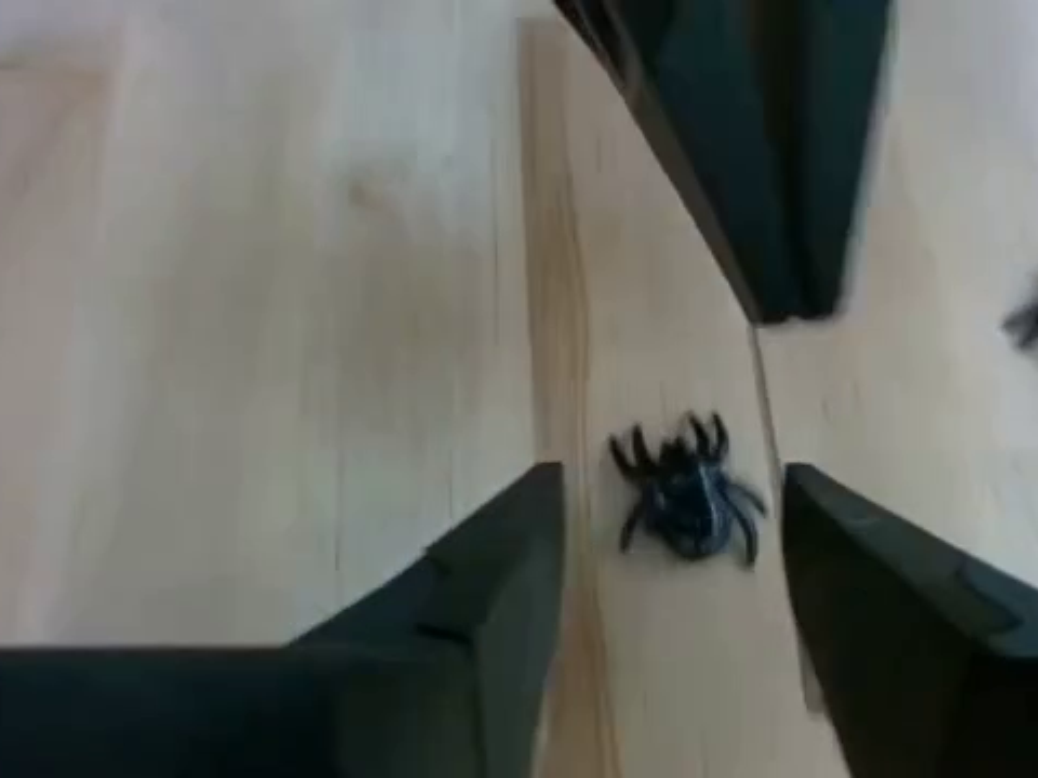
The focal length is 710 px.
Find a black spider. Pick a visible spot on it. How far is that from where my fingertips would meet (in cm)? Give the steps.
Where the fingertips would meet: at (685, 510), depth ≈ 10.9 cm
Black spider: at (690, 508), depth ≈ 12.9 cm
Forward = object depth - fingertip depth = 12.9 - 10.9 = 2.0 cm
Right of the fingertips ≈ 0.3 cm
Down from the fingertips ≈ 0.3 cm
Straight-line distance = √(forward² + right² + down²) = √(2.0² + 0.3² + 0.3²) = 2.0 cm
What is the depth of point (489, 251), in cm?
14.5
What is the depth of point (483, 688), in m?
0.063
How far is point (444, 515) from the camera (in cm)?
12.6
